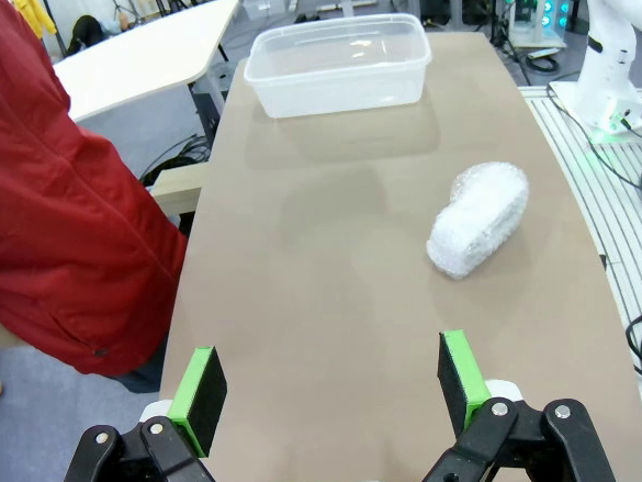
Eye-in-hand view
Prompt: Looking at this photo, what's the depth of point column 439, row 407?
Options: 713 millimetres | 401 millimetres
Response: 401 millimetres

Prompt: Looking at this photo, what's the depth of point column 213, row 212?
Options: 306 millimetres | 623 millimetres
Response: 623 millimetres

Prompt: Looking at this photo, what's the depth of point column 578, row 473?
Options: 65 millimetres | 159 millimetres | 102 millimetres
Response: 65 millimetres

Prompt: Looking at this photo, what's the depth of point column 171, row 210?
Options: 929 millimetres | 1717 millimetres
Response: 1717 millimetres

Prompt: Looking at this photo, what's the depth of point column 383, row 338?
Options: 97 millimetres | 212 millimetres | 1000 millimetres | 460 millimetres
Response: 460 millimetres

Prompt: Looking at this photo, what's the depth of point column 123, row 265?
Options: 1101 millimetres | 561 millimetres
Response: 561 millimetres

